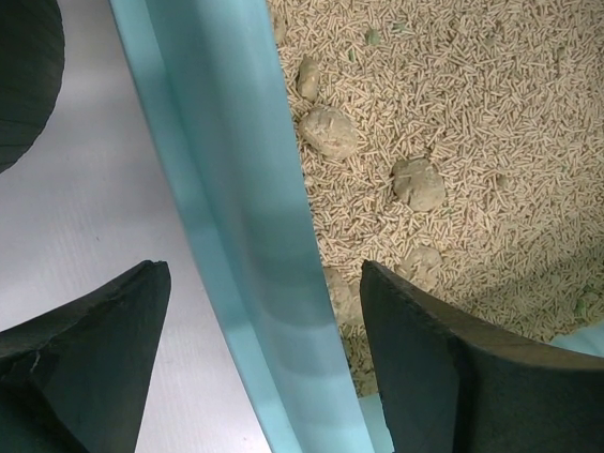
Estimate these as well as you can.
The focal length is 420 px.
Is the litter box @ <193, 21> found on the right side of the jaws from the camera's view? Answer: No
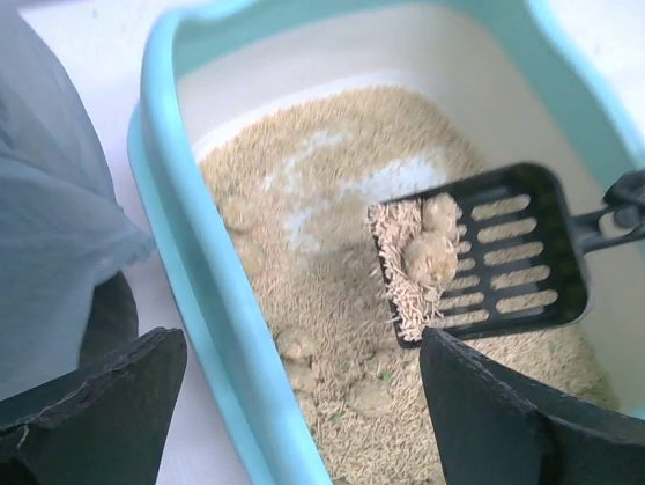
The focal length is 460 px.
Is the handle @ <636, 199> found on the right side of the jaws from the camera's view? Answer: Yes
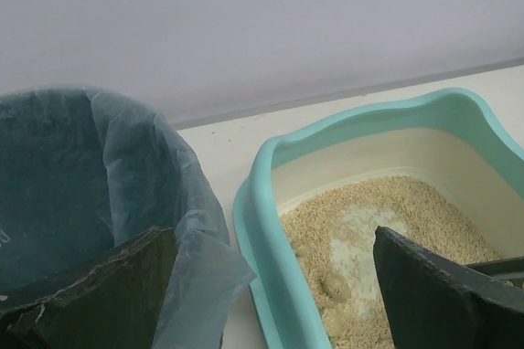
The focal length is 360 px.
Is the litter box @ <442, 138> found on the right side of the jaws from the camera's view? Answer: Yes
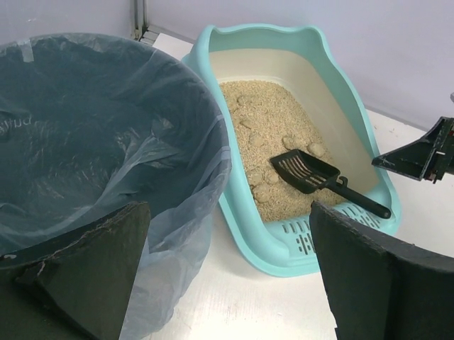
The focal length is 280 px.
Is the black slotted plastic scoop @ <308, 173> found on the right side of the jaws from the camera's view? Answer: Yes
